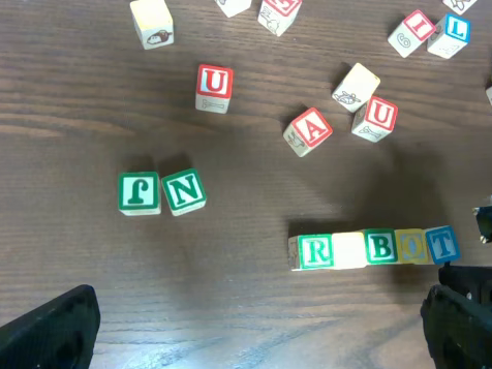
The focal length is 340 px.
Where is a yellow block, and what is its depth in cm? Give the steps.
Location: (410, 239)
Endpoints: (411, 229), (415, 263)
Span in pixels = √((415 - 411)² + (263 - 229)²) = 34 px
Real span ≈ 2.9 cm
Distance from the camera = focal length · real span / span in pixels = 340 · 2.9 / 34 = 29.0 cm
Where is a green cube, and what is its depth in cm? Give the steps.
Location: (139, 195)
Endpoints: (117, 195), (159, 193)
Span in pixels = √((159 - 117)² + (195 - 193)²) = 42 px
Real span ≈ 3.1 cm
Distance from the camera = focal length · real span / span in pixels = 340 · 3.1 / 42 = 25.1 cm
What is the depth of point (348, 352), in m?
0.296
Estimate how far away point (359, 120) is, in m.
0.329
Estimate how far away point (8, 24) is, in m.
0.301
